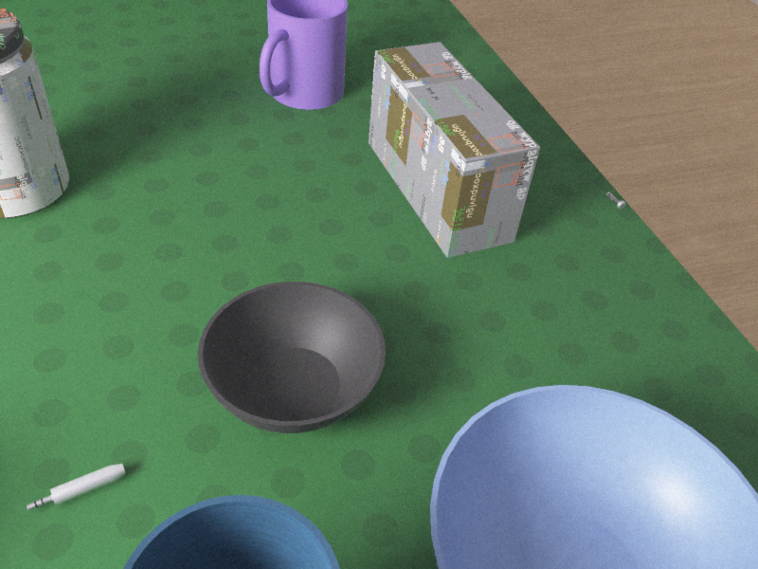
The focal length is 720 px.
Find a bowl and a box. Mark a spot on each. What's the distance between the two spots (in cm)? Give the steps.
Bowl: pixel (291, 356), depth ~ 49.5 cm
Box: pixel (450, 148), depth ~ 53.2 cm
Difference across the image ~ 18.8 cm
Depth difference = 53.2 - 49.5 = 3.7 cm
Distance = sqrt(difference across the image**2 + depth difference**2) = sqrt(18.8**2 + 3.7**2) = 19.2 cm
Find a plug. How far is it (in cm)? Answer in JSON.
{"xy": [81, 486], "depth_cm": 41.1}
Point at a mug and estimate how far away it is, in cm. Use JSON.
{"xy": [305, 52], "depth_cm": 68.1}
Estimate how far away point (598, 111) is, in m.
2.35
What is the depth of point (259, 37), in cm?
82.4
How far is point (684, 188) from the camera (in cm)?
208.1
